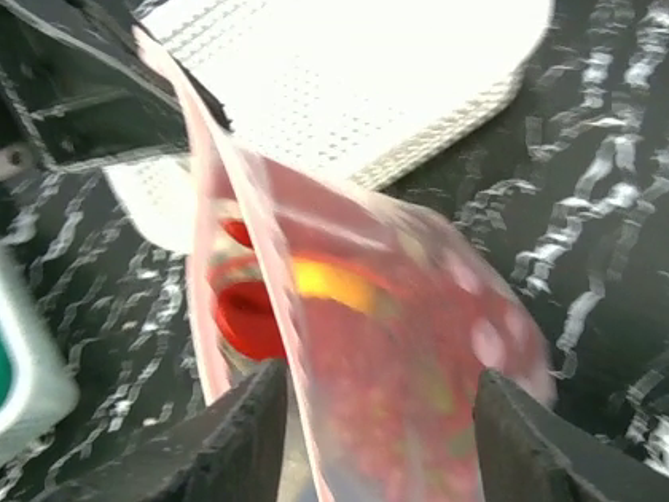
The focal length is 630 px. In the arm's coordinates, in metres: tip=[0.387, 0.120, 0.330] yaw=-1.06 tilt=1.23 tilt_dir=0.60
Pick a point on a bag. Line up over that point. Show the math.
Bag: at (346, 281)
Going straight down, the gripper lands at: (488, 471)
Error right in the picture ≈ -0.029 m
Error up in the picture ≈ 0.053 m
Picture right, in the arm's axes = (cos(yaw), sin(yaw)) = (cos(-1.06), sin(-1.06)) = (0.489, -0.872)
Picture up, in the arm's axes = (-sin(yaw), cos(yaw)) = (0.872, 0.489)
Move = error right × picture right + error up × picture up = -0.029 × (0.489, -0.872) + 0.053 × (0.872, 0.489) = (0.032, 0.051) m
New position = tip + move = (0.387, 0.120) + (0.032, 0.051) = (0.419, 0.171) m
Distance to move = √(0.032² + 0.051²) = 0.060 m
Lined up before the move (within 0.02 m)? 0.060 ≥ 0.02, so no
